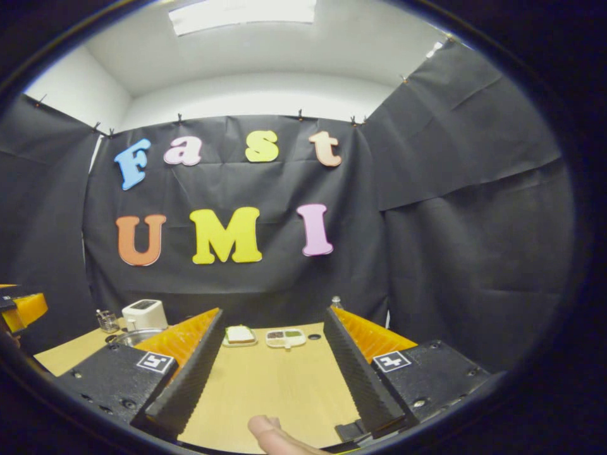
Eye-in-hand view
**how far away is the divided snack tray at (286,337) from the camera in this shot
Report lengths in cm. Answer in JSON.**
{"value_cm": 71.8}

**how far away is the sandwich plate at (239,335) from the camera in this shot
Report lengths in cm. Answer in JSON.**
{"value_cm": 69.3}

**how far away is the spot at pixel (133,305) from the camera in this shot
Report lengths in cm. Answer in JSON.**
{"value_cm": 58.4}

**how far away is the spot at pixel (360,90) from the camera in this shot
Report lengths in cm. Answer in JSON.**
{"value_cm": 165.4}

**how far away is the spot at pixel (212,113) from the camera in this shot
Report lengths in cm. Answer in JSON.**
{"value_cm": 120.0}

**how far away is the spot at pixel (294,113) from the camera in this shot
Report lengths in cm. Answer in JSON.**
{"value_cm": 133.1}

